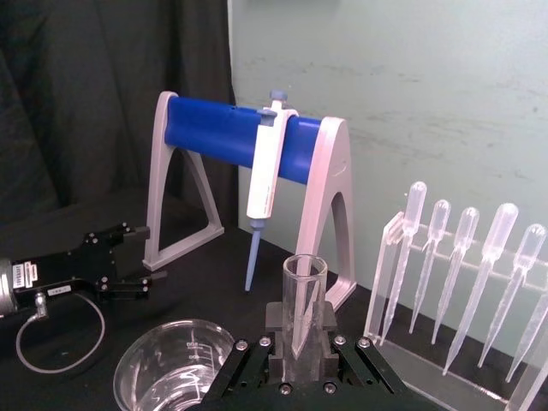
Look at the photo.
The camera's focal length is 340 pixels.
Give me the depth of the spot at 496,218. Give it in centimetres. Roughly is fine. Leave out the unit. 27
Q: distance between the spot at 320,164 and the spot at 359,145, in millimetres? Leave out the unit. 475
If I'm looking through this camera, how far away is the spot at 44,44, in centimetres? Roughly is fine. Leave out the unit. 65
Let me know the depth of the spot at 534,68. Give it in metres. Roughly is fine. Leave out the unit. 0.53
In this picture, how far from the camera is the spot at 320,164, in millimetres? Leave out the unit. 343
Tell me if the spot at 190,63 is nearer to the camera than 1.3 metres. yes
